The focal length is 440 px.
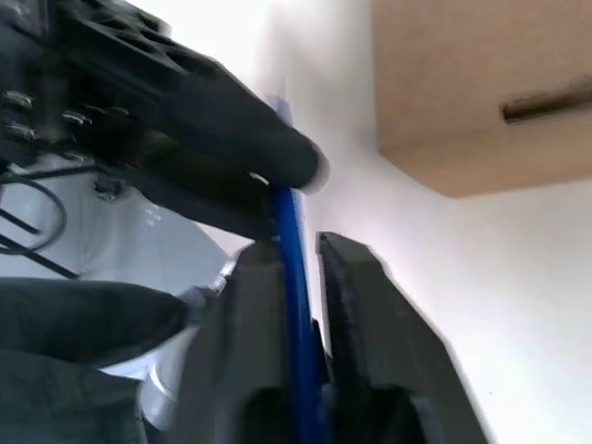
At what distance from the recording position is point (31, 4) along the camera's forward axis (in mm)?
102

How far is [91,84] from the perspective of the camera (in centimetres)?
11.4

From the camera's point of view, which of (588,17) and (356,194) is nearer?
(588,17)

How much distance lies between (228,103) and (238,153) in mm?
13

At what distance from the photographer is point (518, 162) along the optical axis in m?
0.117

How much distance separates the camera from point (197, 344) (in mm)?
66

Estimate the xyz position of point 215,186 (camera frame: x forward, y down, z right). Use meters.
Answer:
(0.130, -0.011, -0.024)

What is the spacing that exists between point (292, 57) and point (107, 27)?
0.110 metres

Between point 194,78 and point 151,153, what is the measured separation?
0.106 feet

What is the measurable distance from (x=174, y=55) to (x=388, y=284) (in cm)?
8.4

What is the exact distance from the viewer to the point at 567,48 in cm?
8.9

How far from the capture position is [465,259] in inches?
6.03

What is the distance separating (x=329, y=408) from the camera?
0.071 meters

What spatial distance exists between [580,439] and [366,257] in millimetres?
101

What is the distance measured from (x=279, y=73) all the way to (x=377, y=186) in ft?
0.269

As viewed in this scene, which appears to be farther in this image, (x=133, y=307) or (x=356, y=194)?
(x=133, y=307)

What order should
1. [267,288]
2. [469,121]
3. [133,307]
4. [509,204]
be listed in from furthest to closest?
[133,307], [509,204], [469,121], [267,288]

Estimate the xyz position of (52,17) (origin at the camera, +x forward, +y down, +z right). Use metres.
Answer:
(0.105, -0.051, -0.061)

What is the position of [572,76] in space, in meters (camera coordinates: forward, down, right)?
(0.088, -0.029, 0.056)

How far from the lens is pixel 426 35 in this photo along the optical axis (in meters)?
0.108

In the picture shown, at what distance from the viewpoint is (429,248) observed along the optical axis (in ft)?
0.526

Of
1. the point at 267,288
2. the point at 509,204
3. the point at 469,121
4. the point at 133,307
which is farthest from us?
the point at 133,307

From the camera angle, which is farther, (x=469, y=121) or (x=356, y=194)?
(x=356, y=194)
